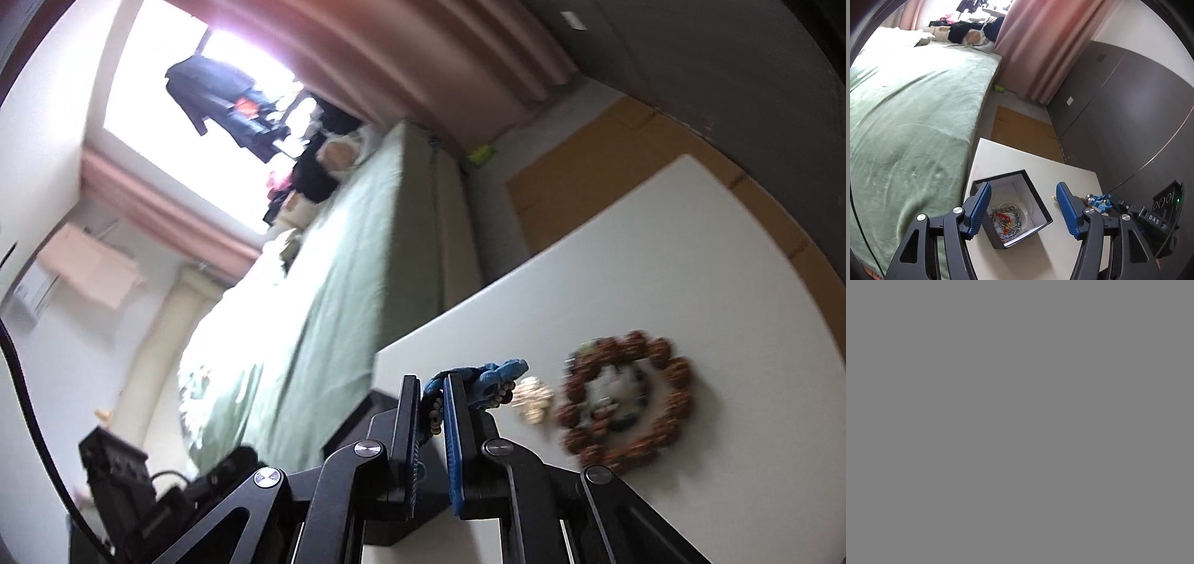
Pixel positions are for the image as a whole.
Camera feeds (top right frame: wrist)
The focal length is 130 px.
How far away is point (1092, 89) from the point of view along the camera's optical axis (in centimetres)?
99.1

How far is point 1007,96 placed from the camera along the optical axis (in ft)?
4.987

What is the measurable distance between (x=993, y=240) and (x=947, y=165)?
17.1cm

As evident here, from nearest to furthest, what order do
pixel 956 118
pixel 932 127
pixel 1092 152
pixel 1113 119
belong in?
pixel 932 127, pixel 956 118, pixel 1113 119, pixel 1092 152

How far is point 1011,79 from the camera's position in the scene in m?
1.408

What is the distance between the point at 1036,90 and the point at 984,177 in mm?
1490

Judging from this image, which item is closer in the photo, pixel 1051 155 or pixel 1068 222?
pixel 1068 222

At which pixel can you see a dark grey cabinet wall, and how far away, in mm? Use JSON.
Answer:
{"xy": [1129, 107], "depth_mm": 627}

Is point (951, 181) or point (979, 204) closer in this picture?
point (979, 204)

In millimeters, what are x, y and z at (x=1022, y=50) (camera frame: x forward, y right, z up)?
(1142, -6, 1075)

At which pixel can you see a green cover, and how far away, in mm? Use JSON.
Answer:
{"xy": [914, 107], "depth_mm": 280}

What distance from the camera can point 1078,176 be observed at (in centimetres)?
40.6

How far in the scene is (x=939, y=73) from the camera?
45.3 cm

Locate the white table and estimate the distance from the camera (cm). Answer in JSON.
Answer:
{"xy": [1022, 159], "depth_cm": 34.9}

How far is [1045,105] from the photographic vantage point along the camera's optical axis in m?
1.766

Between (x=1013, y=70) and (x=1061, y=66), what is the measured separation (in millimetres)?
565

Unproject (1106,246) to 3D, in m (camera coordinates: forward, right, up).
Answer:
(0.256, 0.247, -0.288)

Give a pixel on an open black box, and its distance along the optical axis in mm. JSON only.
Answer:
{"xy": [1039, 210], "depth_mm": 225}

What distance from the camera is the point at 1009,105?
138.9 cm

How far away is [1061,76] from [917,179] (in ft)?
5.453

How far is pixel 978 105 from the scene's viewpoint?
43.4cm
